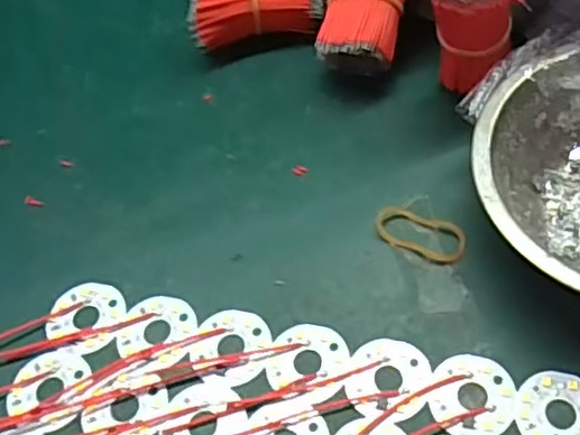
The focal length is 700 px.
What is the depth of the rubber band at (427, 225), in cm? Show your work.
Edges: (375, 223), (465, 250)
True span ≈ 3.9 cm
Apparent span = √((465 - 375)² + (250 - 223)²) = 94 px
Depth = focal length × true span / apparent span = 700 × 3.9 / 94 = 29.0 cm
